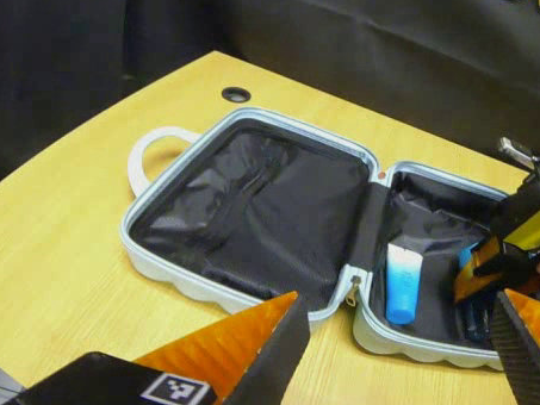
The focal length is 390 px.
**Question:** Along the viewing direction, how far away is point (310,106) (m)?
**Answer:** 0.679 m

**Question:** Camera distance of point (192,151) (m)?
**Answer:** 0.424 m

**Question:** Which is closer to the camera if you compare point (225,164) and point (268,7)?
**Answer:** point (225,164)

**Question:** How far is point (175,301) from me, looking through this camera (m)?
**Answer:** 0.368 m

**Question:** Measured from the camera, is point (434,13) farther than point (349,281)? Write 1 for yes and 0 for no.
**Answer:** 1

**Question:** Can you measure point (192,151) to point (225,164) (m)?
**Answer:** 0.050 m

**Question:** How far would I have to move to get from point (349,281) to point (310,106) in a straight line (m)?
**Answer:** 0.448 m

